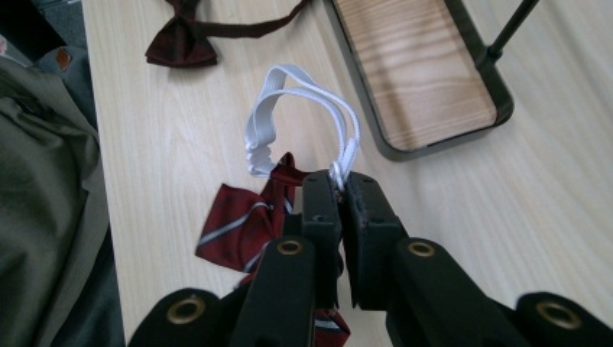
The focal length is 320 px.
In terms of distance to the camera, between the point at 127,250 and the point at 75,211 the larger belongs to the point at 75,211.
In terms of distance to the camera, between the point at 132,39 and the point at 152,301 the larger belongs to the point at 132,39.
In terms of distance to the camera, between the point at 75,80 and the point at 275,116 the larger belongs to the point at 75,80.
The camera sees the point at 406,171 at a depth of 25.1 centimetres.
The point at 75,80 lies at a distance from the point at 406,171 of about 36.3 centimetres.
